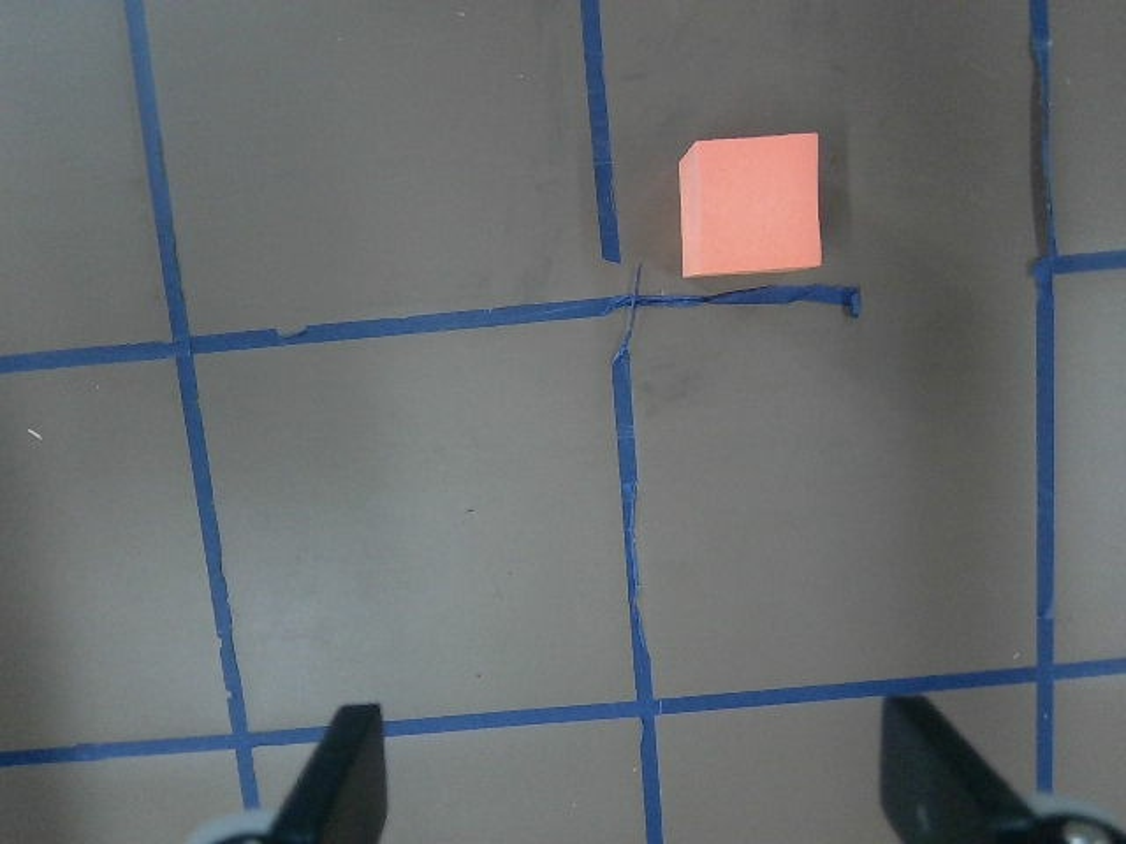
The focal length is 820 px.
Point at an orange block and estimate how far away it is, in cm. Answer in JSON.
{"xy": [748, 189], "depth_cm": 38.8}
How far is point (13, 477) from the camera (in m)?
0.473
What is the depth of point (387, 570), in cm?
47.9
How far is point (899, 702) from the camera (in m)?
0.140
